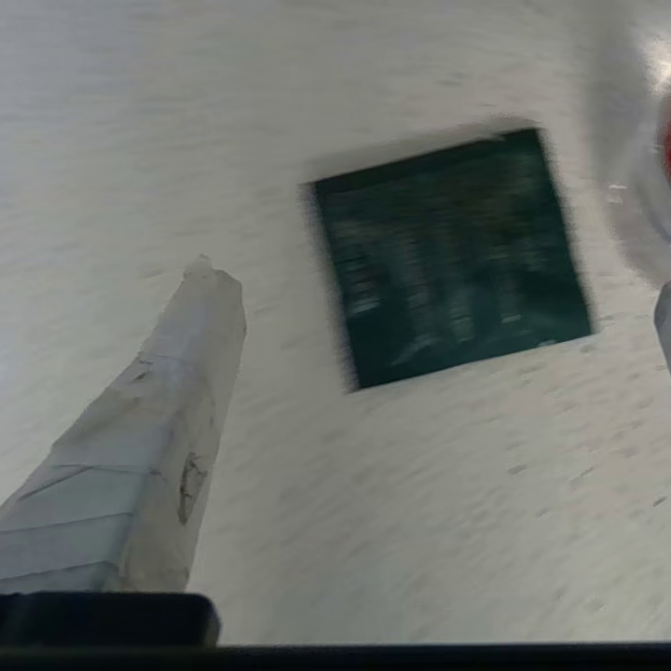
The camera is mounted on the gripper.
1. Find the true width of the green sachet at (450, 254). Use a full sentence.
The green sachet at (450, 254) has a width of 82 millimetres.
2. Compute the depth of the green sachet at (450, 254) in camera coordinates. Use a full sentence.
The camera sees the green sachet at (450, 254) at a depth of 205 millimetres.
